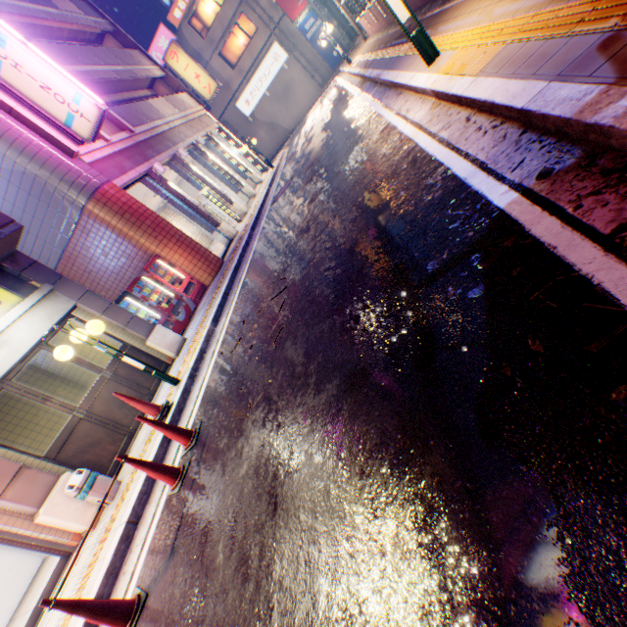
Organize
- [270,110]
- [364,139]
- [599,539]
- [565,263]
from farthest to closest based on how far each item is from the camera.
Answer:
1. [270,110]
2. [364,139]
3. [565,263]
4. [599,539]

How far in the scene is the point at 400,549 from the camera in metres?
1.55

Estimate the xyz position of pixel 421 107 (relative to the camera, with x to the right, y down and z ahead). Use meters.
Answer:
(1.72, -3.27, 4.97)

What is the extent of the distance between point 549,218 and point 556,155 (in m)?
0.59

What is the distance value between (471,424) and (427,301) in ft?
3.35

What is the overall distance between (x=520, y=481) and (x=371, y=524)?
0.83m

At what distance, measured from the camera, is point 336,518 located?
1.93 meters

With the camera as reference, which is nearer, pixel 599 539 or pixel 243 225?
pixel 599 539

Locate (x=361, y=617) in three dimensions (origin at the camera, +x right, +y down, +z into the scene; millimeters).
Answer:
(229, 1467, 1512)

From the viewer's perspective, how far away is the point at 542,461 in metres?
1.31

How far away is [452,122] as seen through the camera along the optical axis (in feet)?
12.4

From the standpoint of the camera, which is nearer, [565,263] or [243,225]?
[565,263]

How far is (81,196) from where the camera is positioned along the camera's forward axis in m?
9.96

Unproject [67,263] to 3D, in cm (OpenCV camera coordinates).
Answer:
(-891, -182, 1134)

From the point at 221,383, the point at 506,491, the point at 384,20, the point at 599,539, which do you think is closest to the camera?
the point at 599,539

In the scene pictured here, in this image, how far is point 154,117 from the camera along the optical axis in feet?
50.4

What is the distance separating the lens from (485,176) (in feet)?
8.85

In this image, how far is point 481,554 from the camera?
50.8 inches

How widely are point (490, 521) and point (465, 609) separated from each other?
1.10ft

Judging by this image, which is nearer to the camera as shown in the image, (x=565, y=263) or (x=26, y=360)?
(x=565, y=263)

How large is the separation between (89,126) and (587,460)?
13907 mm

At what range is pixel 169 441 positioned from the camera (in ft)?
17.4

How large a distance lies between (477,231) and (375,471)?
187cm
